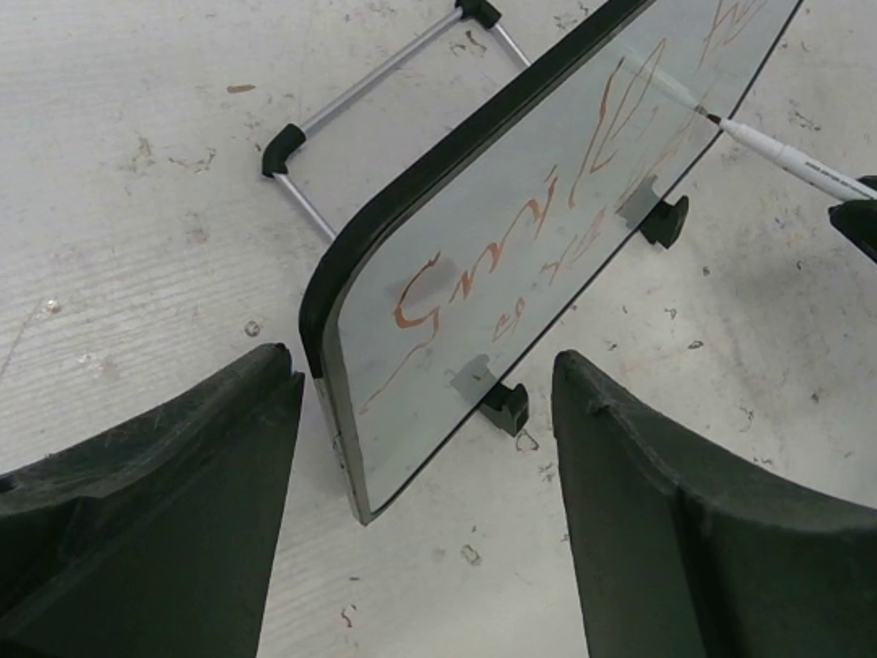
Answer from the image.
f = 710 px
### Horizontally in the photo, is the path from the whiteboard at (465, 257) to the marker at (824, 176) to the right or to the left?
right

### From where the camera sits, is the marker at (824, 176) farther or closer than the whiteboard at (465, 257)?
farther

